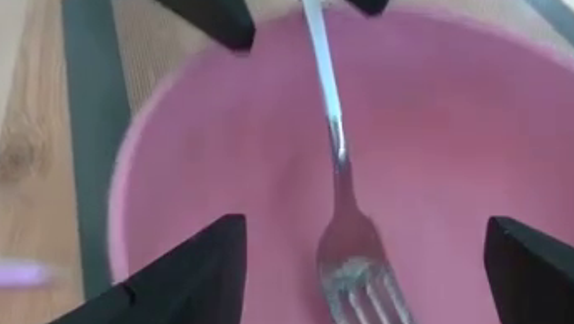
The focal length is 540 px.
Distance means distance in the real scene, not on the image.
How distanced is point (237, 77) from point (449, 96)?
7.5 cm

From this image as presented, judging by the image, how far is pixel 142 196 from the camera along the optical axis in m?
0.127

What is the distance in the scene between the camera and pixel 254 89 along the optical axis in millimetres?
165

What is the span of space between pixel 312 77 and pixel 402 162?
0.050 m

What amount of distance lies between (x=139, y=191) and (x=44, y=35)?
0.185 metres

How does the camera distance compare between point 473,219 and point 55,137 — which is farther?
point 55,137

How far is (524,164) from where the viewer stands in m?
0.179

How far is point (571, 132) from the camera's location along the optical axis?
164 millimetres

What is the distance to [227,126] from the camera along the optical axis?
0.525ft

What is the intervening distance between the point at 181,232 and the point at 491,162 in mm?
111

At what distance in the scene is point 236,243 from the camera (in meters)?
0.096

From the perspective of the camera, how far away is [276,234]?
18.4 centimetres

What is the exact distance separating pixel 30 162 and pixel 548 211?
7.62 inches

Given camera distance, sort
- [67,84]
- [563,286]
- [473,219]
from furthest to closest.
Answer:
1. [67,84]
2. [473,219]
3. [563,286]

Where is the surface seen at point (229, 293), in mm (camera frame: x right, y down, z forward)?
(-10, 22, 93)

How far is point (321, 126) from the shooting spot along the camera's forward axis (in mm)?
183

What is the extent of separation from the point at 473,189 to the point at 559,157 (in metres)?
0.034

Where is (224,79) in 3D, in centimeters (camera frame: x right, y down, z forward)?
(-1.8, -2.4, 15.6)

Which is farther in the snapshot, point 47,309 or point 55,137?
point 55,137

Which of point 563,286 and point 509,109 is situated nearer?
point 563,286

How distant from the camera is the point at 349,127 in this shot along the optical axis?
0.186 meters

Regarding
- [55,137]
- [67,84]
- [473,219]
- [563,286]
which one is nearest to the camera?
[563,286]

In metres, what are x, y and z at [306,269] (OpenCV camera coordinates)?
(0.007, 0.037, 0.187)
